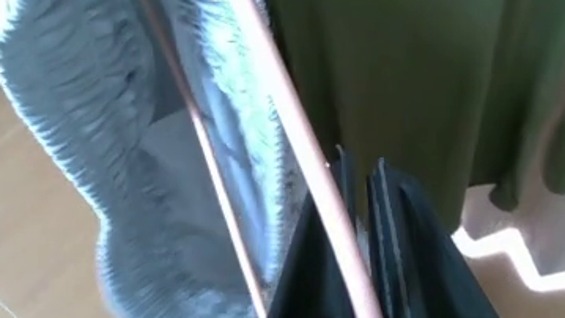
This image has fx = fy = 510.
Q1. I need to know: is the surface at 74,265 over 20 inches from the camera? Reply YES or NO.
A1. YES

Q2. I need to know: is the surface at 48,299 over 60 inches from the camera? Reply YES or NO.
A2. NO

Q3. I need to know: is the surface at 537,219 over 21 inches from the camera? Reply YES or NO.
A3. YES

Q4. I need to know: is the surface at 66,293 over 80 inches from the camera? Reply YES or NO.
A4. NO

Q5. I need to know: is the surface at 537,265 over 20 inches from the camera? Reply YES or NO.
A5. YES

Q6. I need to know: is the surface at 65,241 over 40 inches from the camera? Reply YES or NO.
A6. YES

